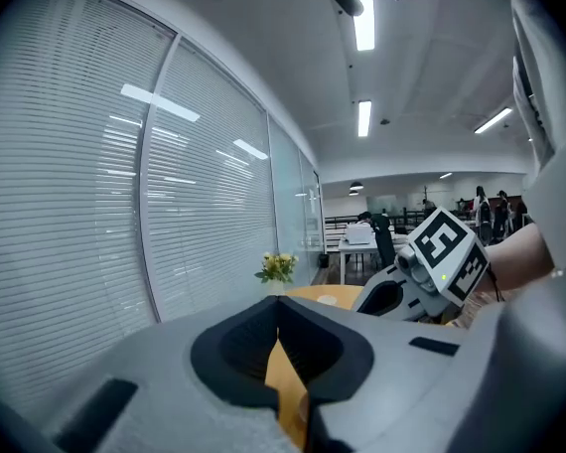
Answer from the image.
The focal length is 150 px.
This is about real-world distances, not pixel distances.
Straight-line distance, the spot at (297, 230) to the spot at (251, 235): 41.2in.
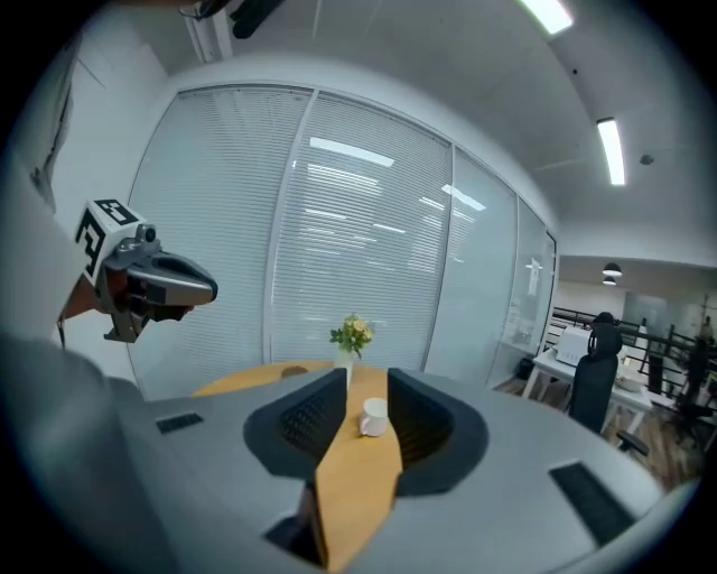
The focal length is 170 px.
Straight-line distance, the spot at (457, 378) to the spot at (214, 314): 76.4in.
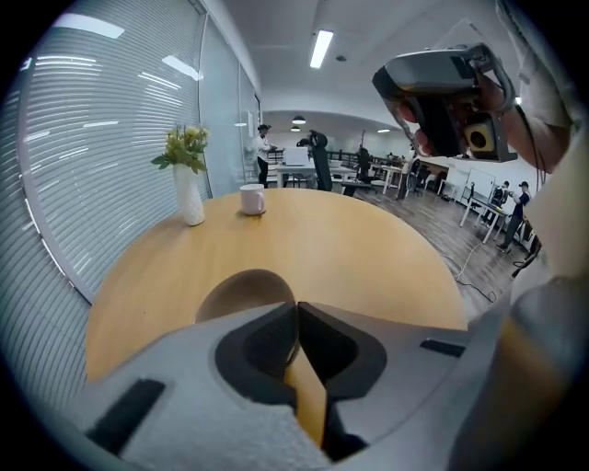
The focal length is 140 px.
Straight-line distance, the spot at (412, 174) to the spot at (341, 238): 183.1in.
